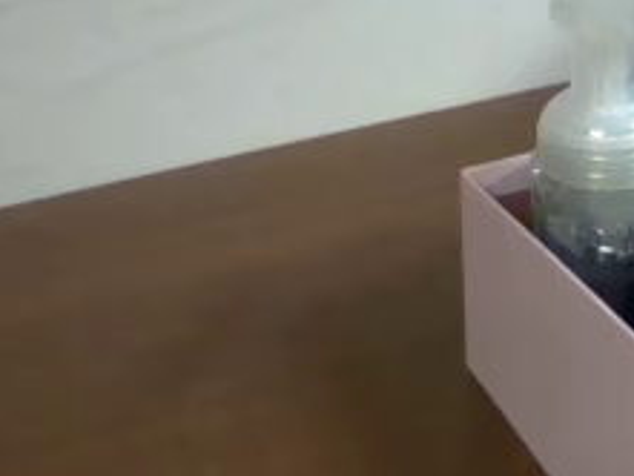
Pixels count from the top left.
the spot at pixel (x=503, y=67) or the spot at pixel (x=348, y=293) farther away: the spot at pixel (x=503, y=67)
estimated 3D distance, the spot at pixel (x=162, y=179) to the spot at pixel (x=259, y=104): 8 centimeters
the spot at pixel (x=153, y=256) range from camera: 52 centimeters
